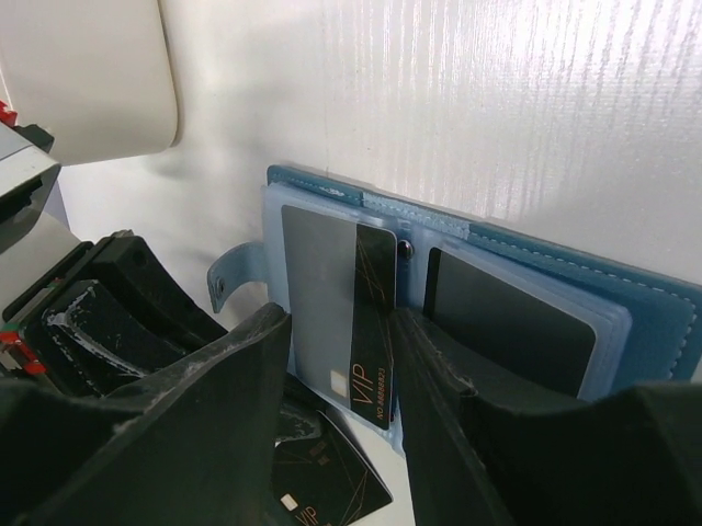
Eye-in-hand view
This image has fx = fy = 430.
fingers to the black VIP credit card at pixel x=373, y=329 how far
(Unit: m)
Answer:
0.014 m
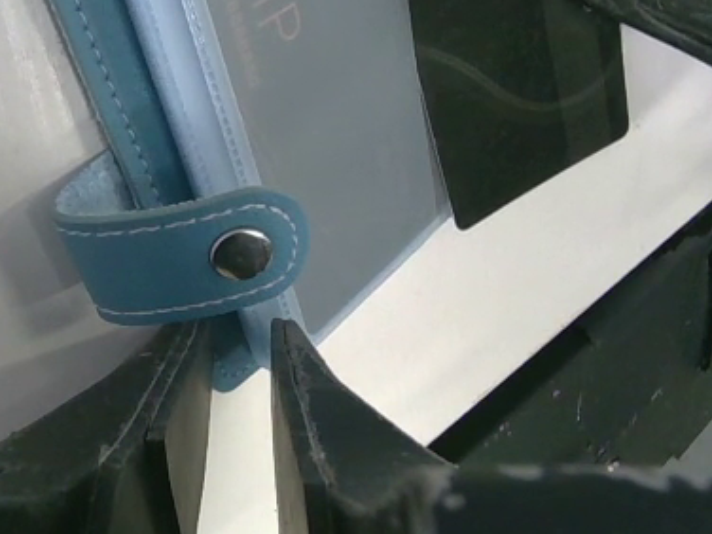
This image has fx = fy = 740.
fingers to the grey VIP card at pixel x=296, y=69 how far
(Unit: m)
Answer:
0.051 m
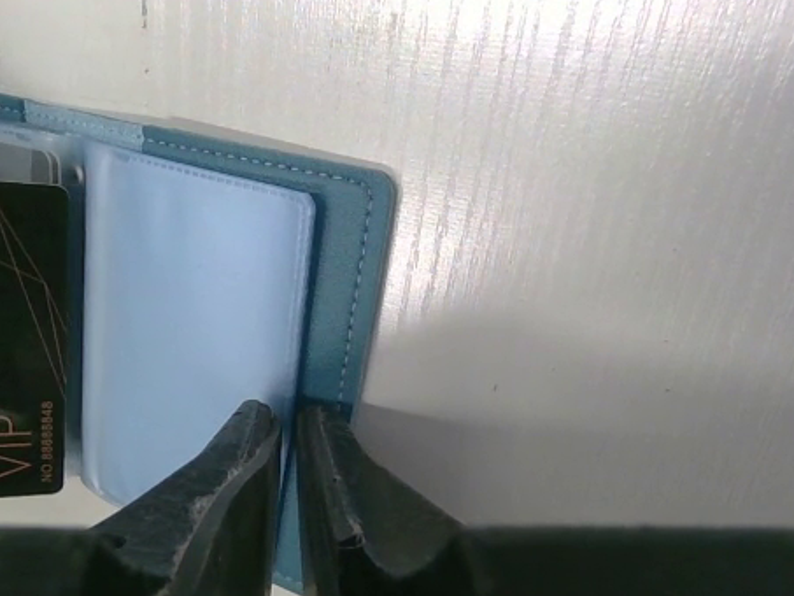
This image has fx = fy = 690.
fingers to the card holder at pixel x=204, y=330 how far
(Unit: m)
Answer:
0.030 m
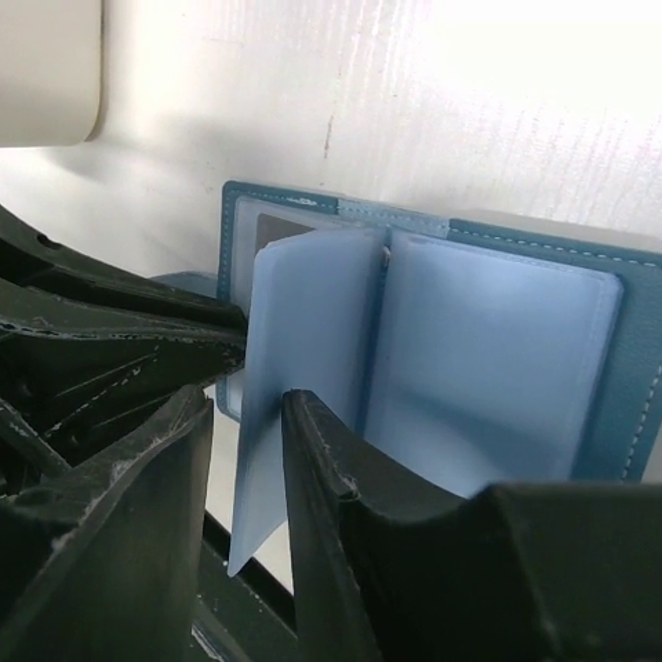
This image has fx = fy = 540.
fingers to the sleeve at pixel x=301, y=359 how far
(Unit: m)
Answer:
0.020 m
